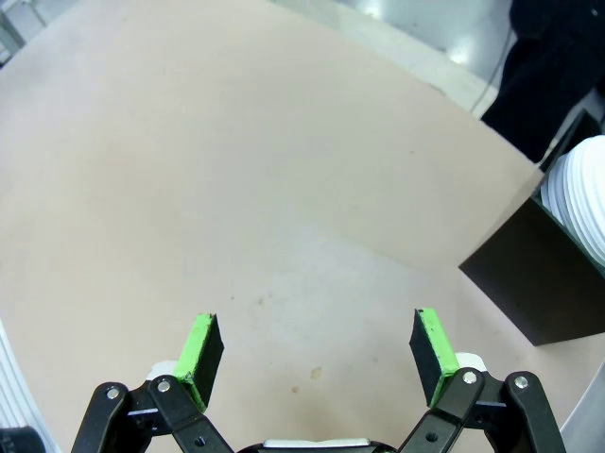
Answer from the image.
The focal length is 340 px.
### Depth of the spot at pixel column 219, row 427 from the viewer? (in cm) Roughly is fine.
Roughly 26 centimetres

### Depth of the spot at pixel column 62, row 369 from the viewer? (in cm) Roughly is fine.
Roughly 29 centimetres

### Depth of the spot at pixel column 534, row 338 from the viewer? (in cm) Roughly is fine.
Roughly 25 centimetres

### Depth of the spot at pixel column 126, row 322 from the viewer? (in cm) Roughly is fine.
Roughly 30 centimetres

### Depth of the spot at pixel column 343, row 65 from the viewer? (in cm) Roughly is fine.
Roughly 39 centimetres

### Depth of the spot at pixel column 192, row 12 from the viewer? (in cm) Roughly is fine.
Roughly 48 centimetres

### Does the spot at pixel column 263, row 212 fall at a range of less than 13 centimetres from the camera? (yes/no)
No

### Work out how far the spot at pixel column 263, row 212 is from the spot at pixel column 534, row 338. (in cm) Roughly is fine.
Roughly 28 centimetres

